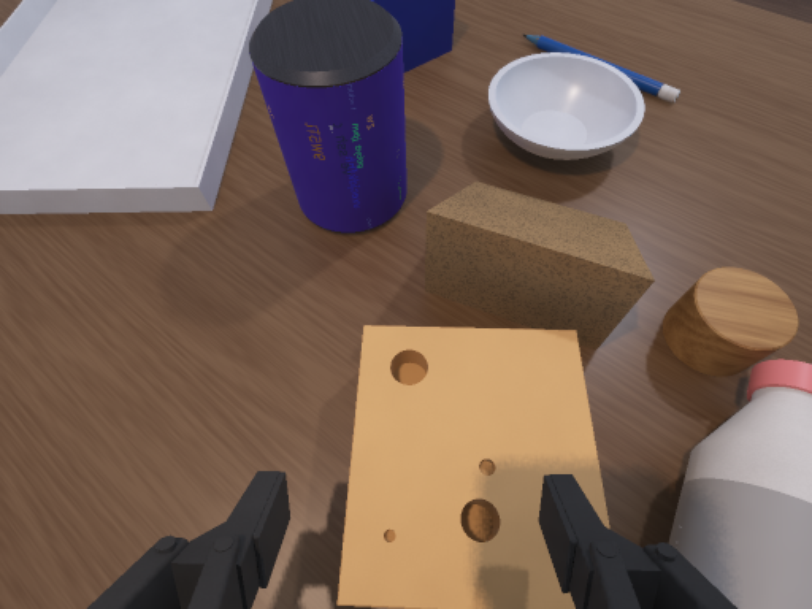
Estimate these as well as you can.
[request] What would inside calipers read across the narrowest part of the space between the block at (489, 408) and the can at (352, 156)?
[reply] 9 centimeters.
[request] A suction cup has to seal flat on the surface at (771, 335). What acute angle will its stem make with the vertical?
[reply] 0 degrees.
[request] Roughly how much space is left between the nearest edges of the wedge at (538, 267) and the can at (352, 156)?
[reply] 4 centimeters.
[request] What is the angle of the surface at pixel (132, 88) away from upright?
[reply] 90 degrees.
